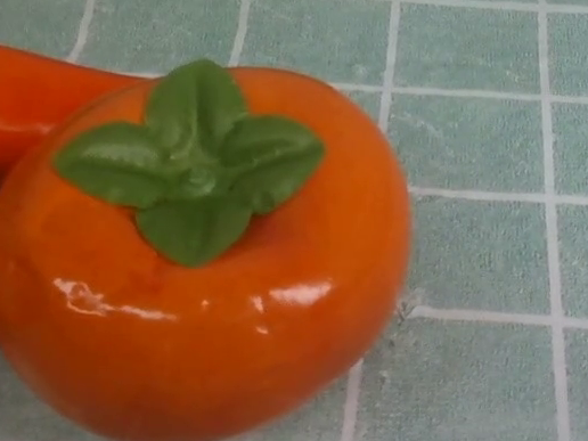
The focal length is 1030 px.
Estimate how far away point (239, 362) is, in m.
0.193
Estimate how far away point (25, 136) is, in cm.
26.1
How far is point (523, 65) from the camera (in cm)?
32.4
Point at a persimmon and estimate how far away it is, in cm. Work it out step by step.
Pixel: (195, 270)
Edges: (2, 351), (394, 155)
Apparent size = sqrt((394 - 2)^2 + (351 - 155)^2) = 438 px
Physical size ≈ 8.8 cm
Depth = focal length * physical size / apparent size = 1030 * 8.8 / 438 = 20.7 cm
